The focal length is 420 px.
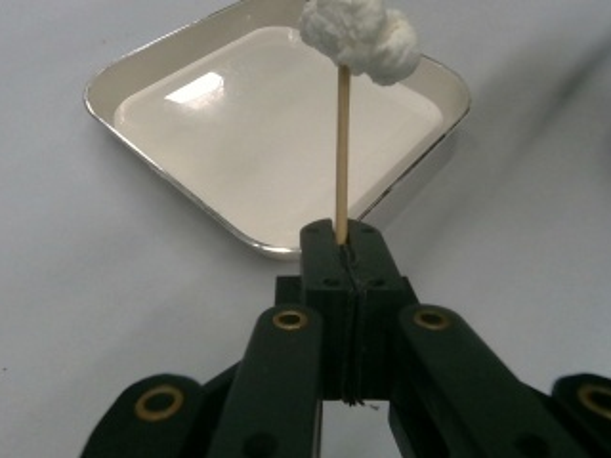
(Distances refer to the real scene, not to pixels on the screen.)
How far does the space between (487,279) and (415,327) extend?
11.5cm

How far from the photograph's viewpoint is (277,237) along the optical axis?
0.568ft

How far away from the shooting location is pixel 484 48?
27.0 cm

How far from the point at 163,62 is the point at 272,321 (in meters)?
0.20

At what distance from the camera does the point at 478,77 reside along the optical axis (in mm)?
252

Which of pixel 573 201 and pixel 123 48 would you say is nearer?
pixel 573 201

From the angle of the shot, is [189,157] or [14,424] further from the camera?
[189,157]

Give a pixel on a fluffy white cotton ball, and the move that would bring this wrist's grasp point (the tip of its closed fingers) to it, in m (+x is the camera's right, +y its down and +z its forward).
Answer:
(359,39), offset (0.007, -0.054, -0.012)

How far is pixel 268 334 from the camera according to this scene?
2.69 inches

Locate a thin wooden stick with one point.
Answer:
[342,153]

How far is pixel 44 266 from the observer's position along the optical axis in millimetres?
159

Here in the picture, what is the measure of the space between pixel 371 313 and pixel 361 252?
0.057ft

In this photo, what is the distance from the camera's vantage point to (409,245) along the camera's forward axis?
0.18 metres

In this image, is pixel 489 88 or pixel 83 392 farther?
pixel 489 88

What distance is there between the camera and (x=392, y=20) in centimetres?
10.3

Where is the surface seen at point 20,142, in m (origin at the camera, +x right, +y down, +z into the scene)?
(-0.138, -0.042, 0.195)

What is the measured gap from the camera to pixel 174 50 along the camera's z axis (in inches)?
8.85

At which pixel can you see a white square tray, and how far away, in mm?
(138, 119), 206 mm

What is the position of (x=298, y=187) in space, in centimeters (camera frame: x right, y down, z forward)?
(-0.3, -1.9, 18.9)

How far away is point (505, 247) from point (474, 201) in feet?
0.09
